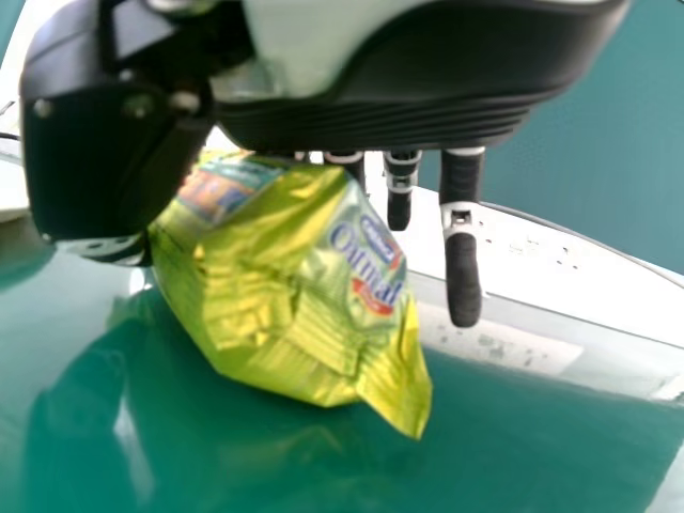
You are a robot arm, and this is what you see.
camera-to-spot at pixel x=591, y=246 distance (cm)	46.0
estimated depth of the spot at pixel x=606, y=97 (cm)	47.0
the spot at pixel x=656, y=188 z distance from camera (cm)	46.9
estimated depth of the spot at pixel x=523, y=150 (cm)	49.4
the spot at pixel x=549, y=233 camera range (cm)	46.5
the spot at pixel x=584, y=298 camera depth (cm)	41.5
